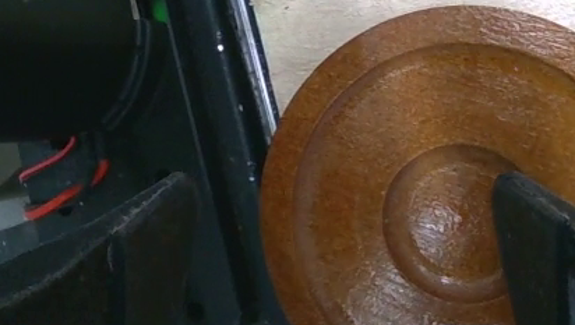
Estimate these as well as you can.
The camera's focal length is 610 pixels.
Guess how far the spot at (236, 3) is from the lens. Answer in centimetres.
Approximately 18.2 centimetres
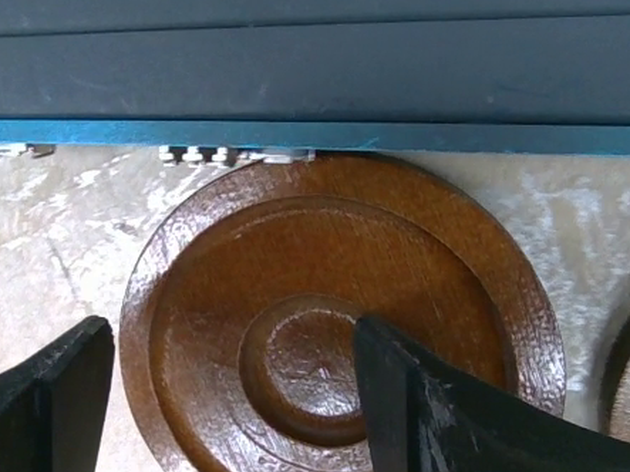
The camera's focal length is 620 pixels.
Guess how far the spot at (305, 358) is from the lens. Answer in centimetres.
Approximately 15.2 centimetres
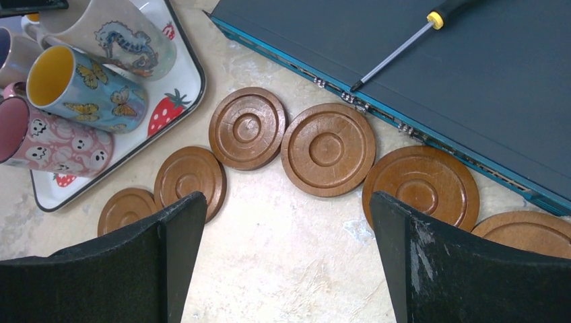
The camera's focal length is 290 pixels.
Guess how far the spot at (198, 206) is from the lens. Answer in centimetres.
Approximately 13.8 centimetres
